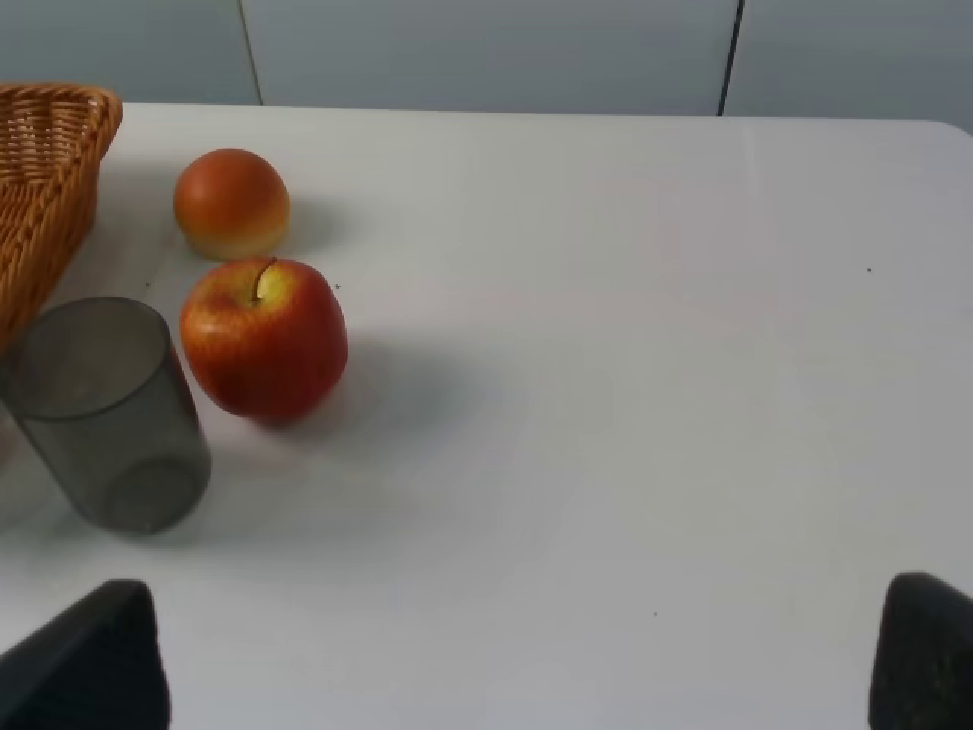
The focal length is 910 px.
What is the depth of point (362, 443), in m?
0.46
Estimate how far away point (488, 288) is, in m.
0.53
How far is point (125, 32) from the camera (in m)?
0.80
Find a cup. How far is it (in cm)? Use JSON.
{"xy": [110, 414], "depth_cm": 35.4}
